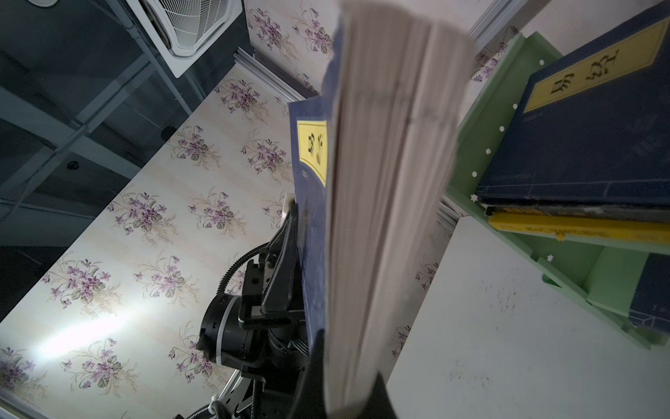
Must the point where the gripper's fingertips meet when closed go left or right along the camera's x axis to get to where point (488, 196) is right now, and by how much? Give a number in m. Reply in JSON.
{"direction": "right", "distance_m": 0.151}

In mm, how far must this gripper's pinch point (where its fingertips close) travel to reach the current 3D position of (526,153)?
229

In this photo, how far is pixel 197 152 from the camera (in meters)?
0.743

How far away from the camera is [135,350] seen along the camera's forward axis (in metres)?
0.627

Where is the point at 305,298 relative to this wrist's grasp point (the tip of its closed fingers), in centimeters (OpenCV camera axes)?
(-2.5, 1.6, 9.1)

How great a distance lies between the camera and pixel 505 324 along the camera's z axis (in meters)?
0.480

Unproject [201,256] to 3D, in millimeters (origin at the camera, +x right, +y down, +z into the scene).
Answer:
(-411, 138, 702)

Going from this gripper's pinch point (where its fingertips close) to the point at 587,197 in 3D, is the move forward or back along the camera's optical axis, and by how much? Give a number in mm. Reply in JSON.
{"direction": "forward", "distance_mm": 54}

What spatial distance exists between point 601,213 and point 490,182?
94 mm

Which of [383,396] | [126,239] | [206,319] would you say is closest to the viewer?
[383,396]

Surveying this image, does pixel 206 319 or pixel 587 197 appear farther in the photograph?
pixel 206 319

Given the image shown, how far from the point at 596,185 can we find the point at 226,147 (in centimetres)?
83.2

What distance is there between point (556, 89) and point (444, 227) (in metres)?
0.730

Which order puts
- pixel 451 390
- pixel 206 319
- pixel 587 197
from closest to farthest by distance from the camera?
1. pixel 587 197
2. pixel 206 319
3. pixel 451 390

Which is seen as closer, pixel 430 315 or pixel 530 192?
pixel 530 192

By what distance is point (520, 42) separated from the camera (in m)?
0.265

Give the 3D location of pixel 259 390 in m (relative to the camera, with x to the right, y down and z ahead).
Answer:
(-0.090, 0.191, 0.262)

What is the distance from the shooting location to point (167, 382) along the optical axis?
0.632m

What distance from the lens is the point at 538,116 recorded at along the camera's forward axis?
0.219 meters

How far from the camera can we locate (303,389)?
0.064 metres

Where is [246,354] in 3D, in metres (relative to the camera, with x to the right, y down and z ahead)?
(-0.103, 0.153, 0.261)

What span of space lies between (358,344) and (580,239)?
208 mm

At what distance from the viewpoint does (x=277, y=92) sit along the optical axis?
0.816m

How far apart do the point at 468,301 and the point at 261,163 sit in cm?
71.2

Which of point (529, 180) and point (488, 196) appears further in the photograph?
point (488, 196)

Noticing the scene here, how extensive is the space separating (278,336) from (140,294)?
2.135 ft

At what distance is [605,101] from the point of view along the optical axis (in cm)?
16.6
